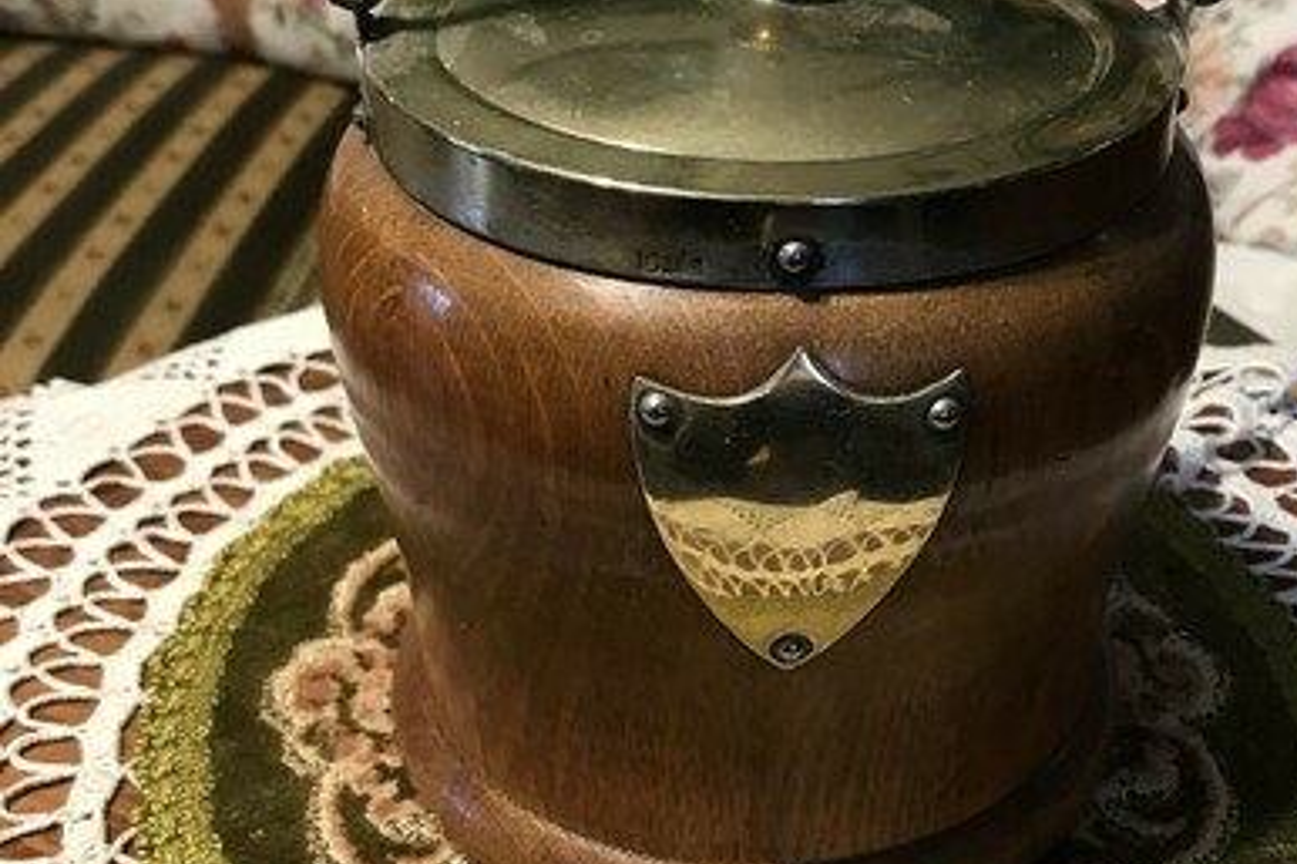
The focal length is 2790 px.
The camera depth at the metal lid is 48 cm.
The distance between the lens and the round wooden body is 49 cm.
